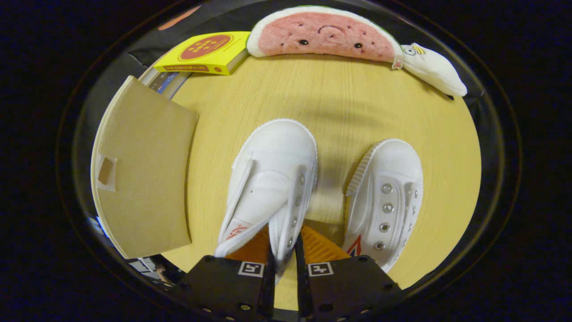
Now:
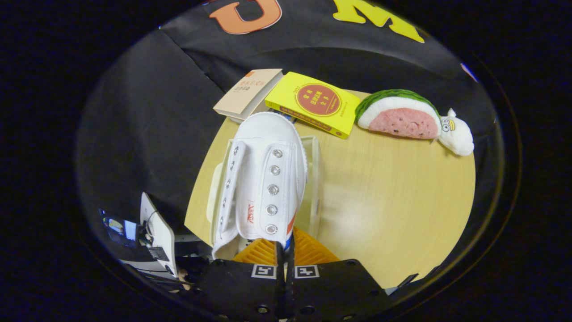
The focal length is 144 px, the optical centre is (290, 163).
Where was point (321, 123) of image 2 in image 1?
[197, 65]
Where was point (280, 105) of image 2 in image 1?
[163, 65]
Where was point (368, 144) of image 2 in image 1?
[262, 73]
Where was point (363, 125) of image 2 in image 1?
[253, 50]
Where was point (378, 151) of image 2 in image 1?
[278, 77]
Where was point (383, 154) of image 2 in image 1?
[288, 79]
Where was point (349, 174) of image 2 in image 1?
[221, 118]
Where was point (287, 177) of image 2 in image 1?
moved
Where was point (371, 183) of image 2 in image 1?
[255, 126]
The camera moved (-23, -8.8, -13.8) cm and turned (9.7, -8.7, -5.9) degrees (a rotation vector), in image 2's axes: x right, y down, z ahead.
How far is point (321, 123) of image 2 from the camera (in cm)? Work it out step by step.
In image 1: (197, 65)
Lens distortion: too large to triangulate
Depth by eye: about 37.7 cm
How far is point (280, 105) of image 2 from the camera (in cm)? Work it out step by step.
In image 1: (163, 65)
Lens distortion: too large to triangulate
Depth by eye: about 37.8 cm
